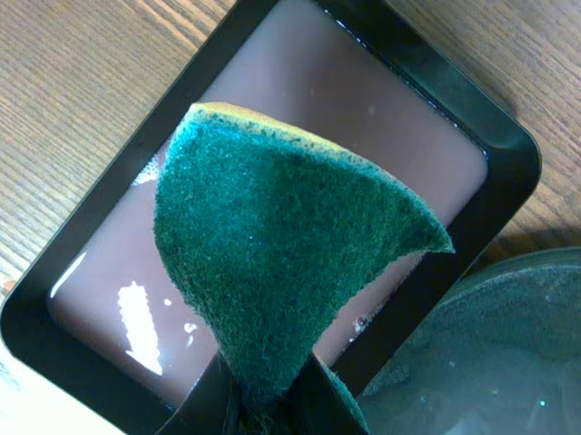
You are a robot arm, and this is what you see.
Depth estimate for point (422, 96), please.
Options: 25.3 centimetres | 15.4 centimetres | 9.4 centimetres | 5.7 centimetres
25.3 centimetres
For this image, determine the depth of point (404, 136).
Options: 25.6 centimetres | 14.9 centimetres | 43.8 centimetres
25.6 centimetres
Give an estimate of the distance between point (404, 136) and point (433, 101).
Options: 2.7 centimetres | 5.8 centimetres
2.7 centimetres
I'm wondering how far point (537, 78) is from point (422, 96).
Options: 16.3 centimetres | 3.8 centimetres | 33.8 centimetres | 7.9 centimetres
7.9 centimetres
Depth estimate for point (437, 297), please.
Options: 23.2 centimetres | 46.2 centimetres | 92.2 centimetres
23.2 centimetres
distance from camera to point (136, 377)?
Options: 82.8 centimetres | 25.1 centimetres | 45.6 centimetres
25.1 centimetres
